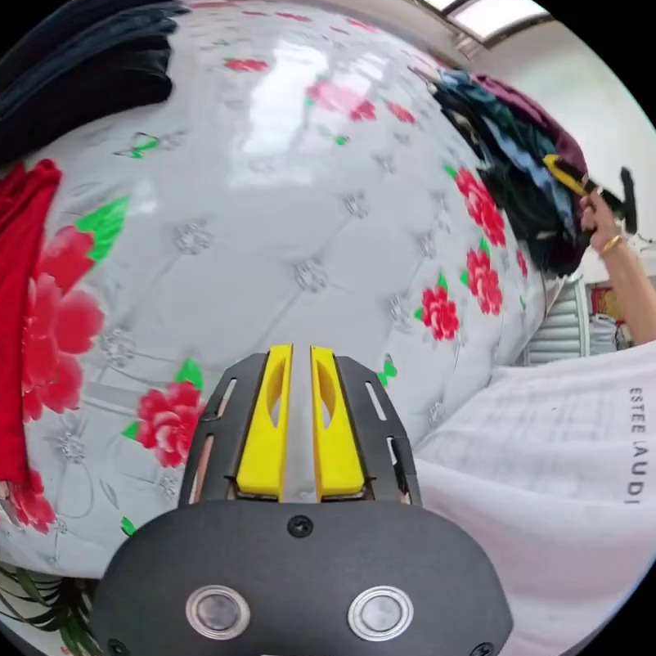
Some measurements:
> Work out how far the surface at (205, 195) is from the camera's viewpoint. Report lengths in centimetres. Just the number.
21.8
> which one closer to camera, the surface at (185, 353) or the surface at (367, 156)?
surface at (185, 353)
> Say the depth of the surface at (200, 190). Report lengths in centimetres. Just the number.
21.6
